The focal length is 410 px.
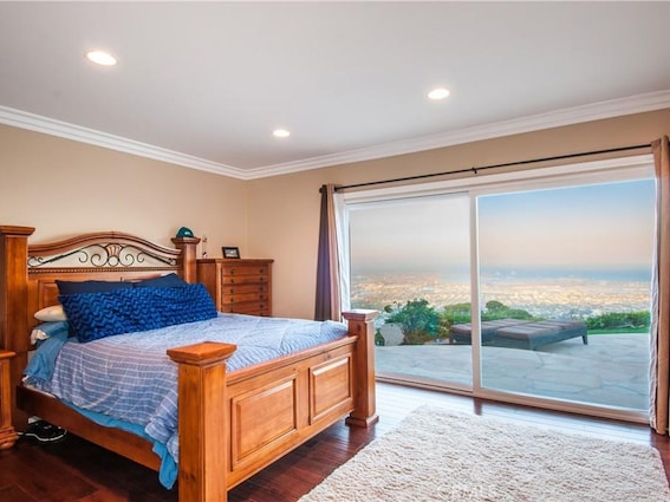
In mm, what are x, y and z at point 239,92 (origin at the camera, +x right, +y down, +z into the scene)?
(-686, -1135, 2970)

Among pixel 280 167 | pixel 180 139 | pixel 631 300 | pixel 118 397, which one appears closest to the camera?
pixel 118 397

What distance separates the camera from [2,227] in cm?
306

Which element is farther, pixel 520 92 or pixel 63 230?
pixel 63 230

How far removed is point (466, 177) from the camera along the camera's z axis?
3963 mm

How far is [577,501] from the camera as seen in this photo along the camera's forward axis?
2.17 m

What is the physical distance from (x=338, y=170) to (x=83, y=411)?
3.33m

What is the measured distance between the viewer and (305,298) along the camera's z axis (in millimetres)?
4959

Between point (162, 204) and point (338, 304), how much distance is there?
2190mm

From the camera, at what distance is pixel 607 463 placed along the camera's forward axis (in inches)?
101

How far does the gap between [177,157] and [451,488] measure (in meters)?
4.07

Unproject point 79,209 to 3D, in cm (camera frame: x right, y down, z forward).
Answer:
(-231, -37, 375)

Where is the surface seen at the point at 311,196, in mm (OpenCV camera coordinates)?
(-283, -651, 4954)

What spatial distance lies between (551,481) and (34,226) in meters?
4.18

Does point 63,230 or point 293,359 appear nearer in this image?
point 293,359

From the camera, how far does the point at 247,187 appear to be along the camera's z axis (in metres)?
5.53

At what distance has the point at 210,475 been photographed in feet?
6.48

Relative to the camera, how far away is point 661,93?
3076 millimetres

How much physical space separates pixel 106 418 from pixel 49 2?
2.19 metres

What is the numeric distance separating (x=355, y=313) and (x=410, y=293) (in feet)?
4.29

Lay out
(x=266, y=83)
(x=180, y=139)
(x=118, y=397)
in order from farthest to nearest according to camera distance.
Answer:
(x=180, y=139) → (x=266, y=83) → (x=118, y=397)

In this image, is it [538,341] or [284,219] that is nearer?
[538,341]

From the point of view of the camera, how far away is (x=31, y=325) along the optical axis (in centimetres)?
328
